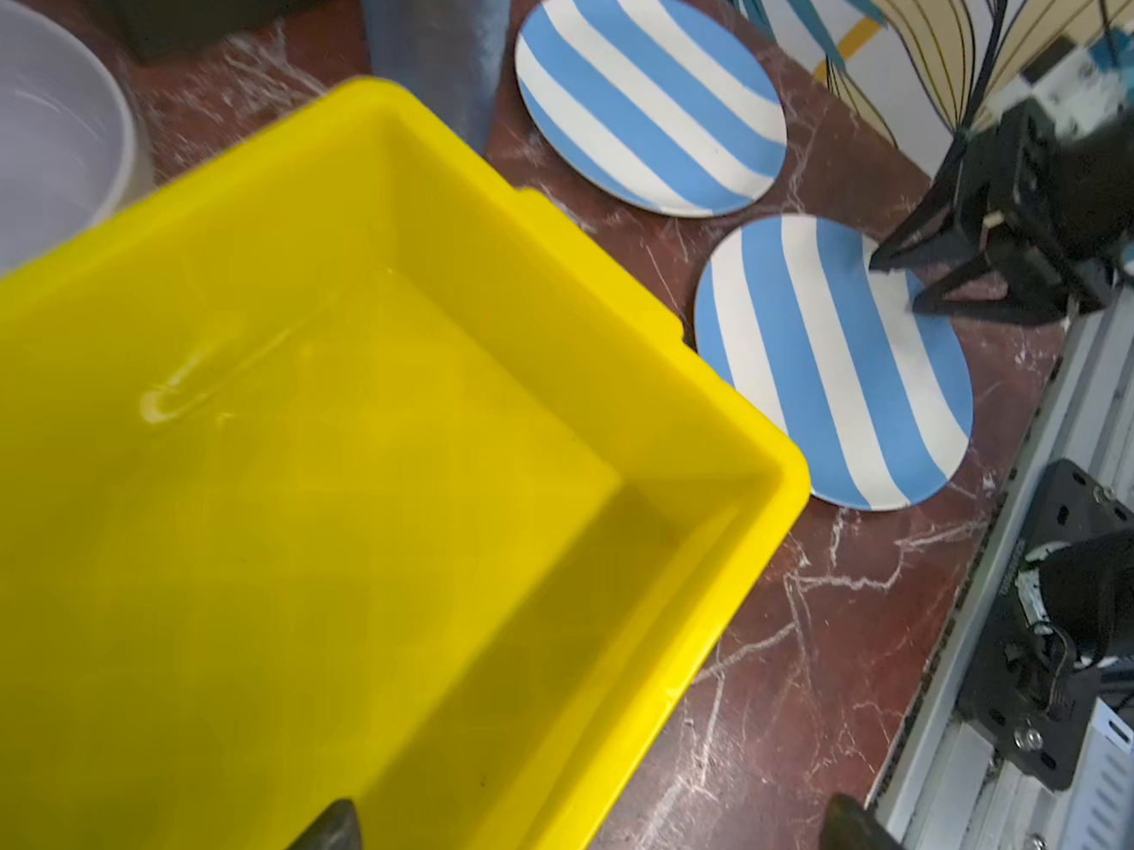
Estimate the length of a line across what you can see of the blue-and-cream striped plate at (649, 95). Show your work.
Real span ≈ 20.4 cm
Edges: (524, 24), (777, 175)
Span in the image = √((777 − 524)² + (175 − 24)²) = 295 px
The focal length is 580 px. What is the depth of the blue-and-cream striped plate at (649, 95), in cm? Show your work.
Distance from the camera = focal length × real span ÷ span in the image = 580 × 20.4 ÷ 295 = 40.1 cm
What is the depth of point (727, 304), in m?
0.374
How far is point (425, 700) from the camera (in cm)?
25.4
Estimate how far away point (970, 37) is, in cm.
45.1
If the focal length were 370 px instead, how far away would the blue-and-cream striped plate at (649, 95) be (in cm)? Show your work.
Distance from the camera = focal length × real span ÷ span in the image = 370 × 20.4 ÷ 295 = 25.6 cm
